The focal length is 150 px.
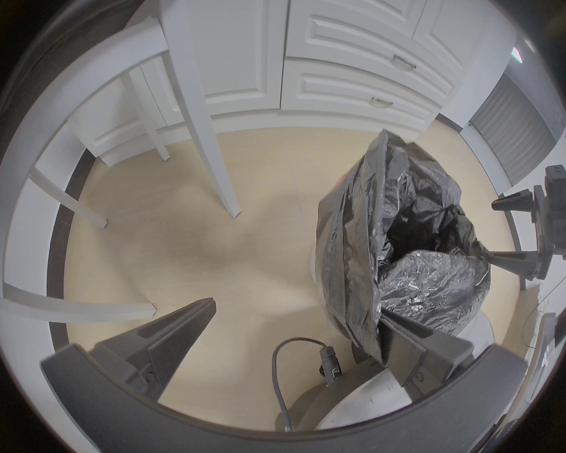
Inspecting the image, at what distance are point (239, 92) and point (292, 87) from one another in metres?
0.17

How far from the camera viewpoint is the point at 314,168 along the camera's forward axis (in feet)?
1.53

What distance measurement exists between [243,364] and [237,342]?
0.180ft

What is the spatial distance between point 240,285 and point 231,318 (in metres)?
0.08

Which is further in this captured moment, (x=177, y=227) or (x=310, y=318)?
(x=177, y=227)

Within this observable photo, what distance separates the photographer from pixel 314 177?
0.45 metres

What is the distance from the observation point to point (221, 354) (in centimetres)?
26.3

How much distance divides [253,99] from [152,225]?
1.621 ft

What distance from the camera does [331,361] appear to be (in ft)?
0.62

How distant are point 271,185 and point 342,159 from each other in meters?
0.28

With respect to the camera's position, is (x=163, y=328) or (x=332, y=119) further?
(x=332, y=119)

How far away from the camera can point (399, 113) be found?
46.9 cm

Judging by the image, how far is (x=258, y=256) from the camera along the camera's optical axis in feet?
1.16

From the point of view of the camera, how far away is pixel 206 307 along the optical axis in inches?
3.24

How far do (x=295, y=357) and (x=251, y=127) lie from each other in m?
0.72

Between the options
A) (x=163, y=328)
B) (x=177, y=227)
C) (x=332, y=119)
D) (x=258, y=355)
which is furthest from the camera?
(x=332, y=119)

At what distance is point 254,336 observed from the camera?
0.29 meters

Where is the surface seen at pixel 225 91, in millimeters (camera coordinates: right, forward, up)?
(-173, 354, 413)

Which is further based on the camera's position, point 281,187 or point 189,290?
point 281,187

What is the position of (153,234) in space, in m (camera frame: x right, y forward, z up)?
(-0.361, 0.347, -0.020)

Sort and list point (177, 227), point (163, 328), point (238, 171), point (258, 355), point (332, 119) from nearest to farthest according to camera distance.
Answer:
point (163, 328) < point (258, 355) < point (177, 227) < point (238, 171) < point (332, 119)

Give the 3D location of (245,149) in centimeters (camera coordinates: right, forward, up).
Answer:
(-12.7, 47.6, 26.1)

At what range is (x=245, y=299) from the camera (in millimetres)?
315
